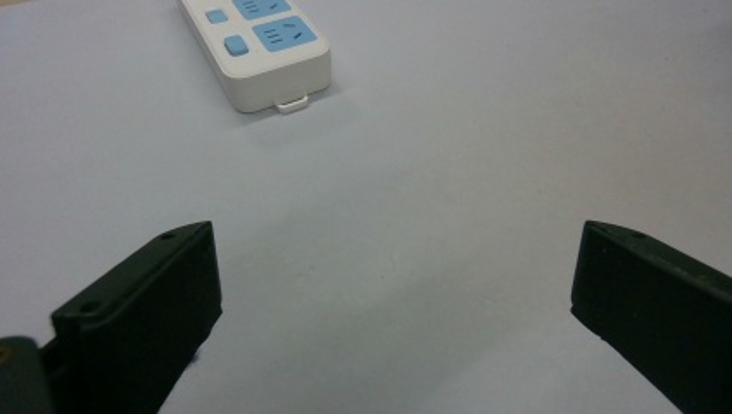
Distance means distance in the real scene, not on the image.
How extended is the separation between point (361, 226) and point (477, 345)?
0.080 meters

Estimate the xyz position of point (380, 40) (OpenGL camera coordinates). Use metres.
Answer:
(0.013, 0.133, -0.299)

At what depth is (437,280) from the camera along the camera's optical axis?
7.15 inches

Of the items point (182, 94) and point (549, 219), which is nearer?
point (549, 219)

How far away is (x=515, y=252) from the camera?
0.192 meters

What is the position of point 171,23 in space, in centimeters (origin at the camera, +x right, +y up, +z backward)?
(-15.7, 15.0, -30.3)

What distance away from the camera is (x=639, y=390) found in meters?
0.156

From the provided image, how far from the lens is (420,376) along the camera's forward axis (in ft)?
0.512

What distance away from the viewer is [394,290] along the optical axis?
178 millimetres

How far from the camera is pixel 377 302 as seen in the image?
0.570 ft

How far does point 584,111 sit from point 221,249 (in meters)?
0.253

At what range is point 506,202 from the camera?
0.211 m

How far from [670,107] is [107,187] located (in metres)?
0.373

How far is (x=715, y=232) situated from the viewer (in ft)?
0.673

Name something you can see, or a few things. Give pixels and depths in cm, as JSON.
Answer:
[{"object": "power strip", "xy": [268, 52], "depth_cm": 23.5}]

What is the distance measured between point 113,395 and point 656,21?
46.1 cm

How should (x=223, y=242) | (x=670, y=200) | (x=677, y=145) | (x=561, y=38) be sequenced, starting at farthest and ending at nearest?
(x=561, y=38) → (x=677, y=145) → (x=670, y=200) → (x=223, y=242)

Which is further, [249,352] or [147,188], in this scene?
[147,188]
